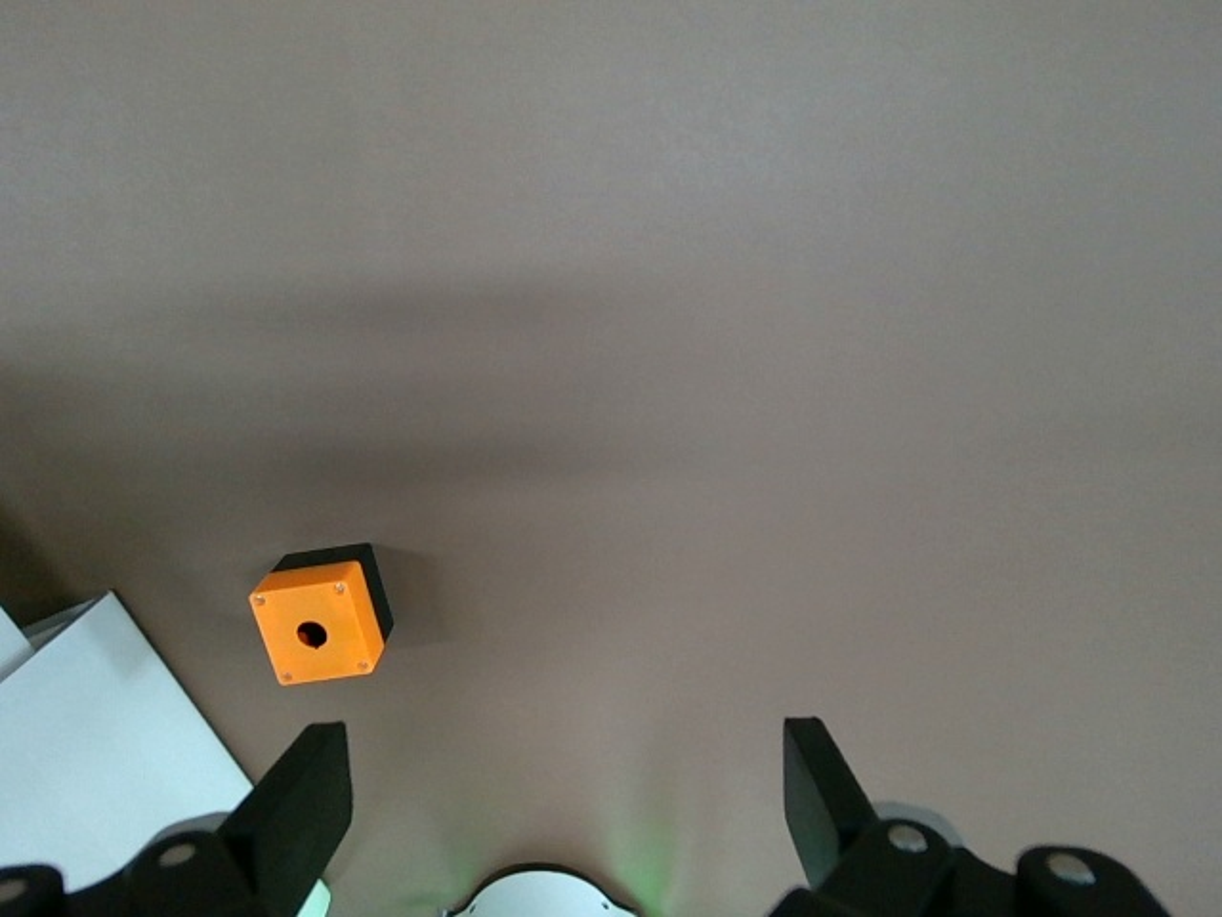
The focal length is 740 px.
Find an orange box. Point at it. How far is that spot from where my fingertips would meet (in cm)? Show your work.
Where the fingertips would meet: at (567, 730), depth ≈ 16.4 cm
Orange box: at (319, 606), depth ≈ 52.5 cm
Ahead = object depth - fingertip depth = 52.5 - 16.4 = 36.1 cm
Right of the fingertips ≈ -20.0 cm
Down from the fingertips ≈ 4.4 cm
Distance = sqrt(ahead^2 + right^2 + down^2) = sqrt(36.1^2 + (-20.0)^2 + 4.4^2) = 41.5 cm
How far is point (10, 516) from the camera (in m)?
0.560
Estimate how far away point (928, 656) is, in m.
0.621
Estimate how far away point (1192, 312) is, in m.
0.527
